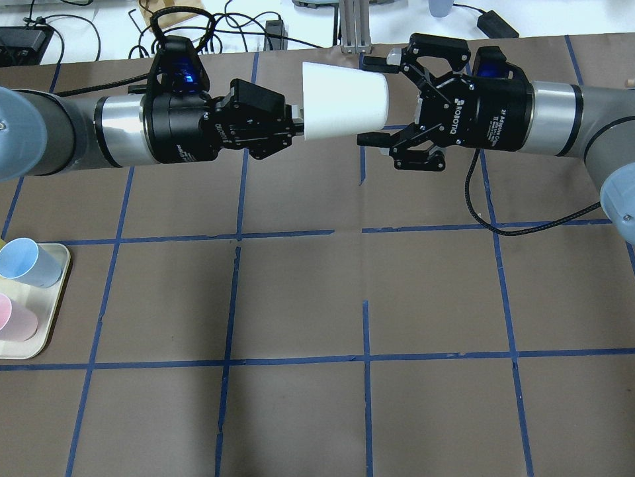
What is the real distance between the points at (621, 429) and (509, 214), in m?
0.397
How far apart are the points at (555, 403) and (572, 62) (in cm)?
73.2
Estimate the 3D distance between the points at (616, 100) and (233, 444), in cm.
71.0
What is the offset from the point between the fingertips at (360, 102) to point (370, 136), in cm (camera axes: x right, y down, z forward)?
1.2, 3.1, 2.7
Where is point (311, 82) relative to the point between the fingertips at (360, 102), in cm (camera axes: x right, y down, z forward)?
-4.7, -0.3, -5.6
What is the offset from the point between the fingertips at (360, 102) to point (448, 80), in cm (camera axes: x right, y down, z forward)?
8.9, -1.3, -3.2
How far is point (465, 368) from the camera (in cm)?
77.2
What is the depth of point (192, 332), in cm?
82.6
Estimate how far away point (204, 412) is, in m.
0.763
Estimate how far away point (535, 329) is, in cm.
79.3
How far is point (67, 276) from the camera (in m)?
0.870
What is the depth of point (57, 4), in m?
1.314
